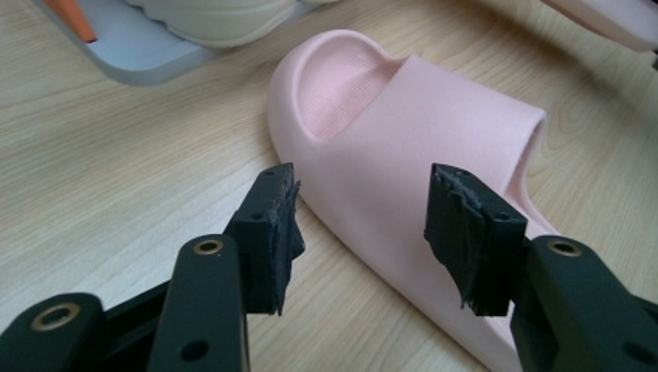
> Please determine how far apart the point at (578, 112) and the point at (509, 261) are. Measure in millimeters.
Around 317 mm, point to point.
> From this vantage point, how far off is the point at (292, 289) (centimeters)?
It's 17 cm away.
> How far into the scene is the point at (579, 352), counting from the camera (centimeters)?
The depth is 5 cm.
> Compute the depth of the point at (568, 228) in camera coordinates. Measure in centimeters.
Depth: 24 cm.
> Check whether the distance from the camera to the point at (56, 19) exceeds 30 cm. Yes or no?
No
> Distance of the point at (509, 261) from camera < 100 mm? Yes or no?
Yes
